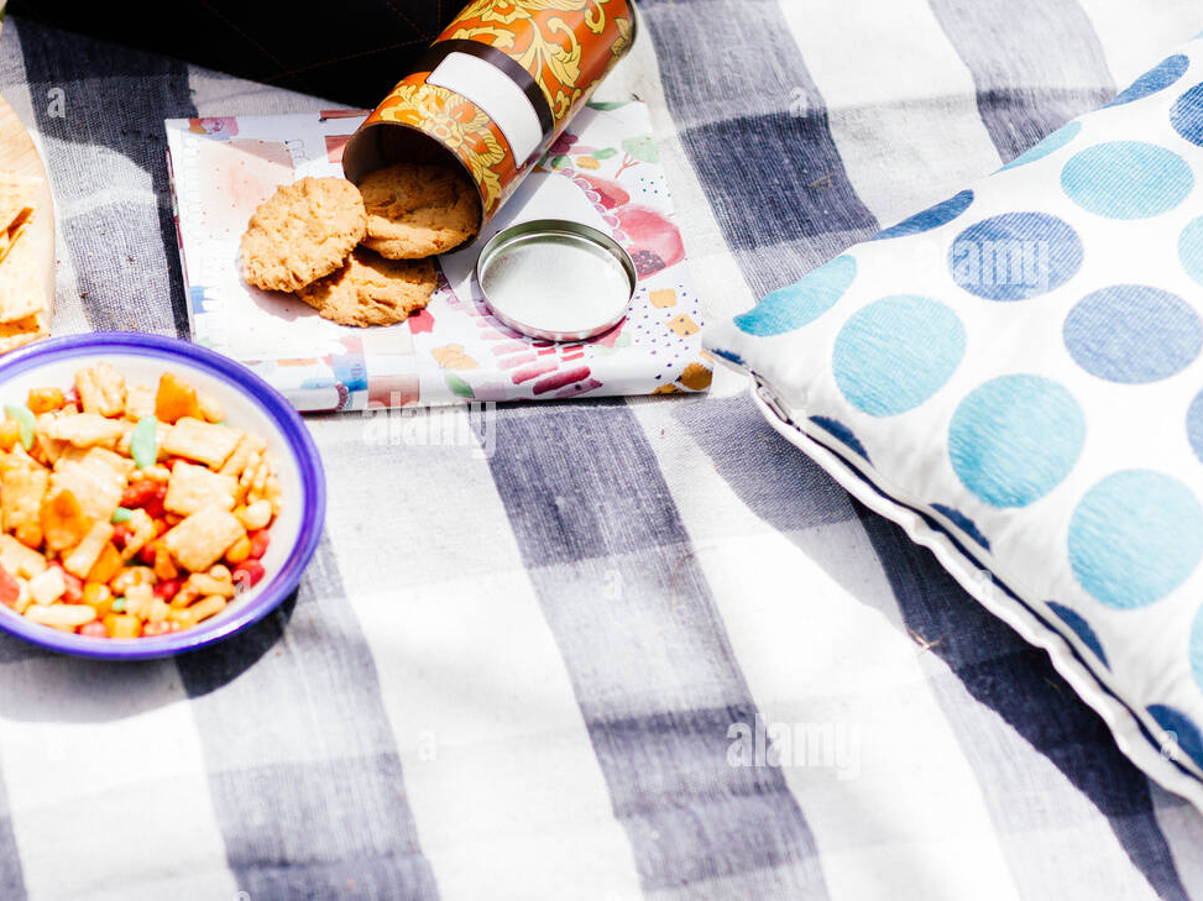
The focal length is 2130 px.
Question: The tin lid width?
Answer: ~8.1 centimetres

